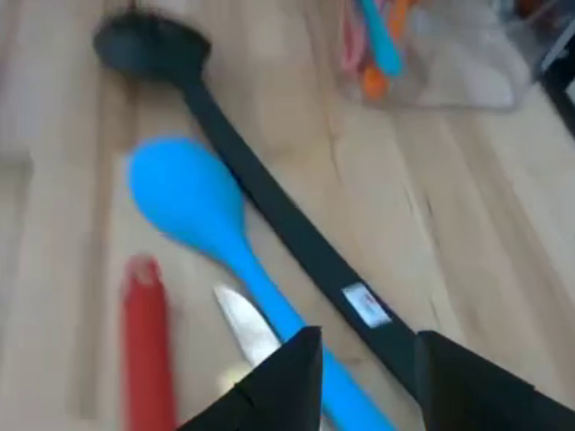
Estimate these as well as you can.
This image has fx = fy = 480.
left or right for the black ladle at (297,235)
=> left
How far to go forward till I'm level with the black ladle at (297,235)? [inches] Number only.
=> 6.1
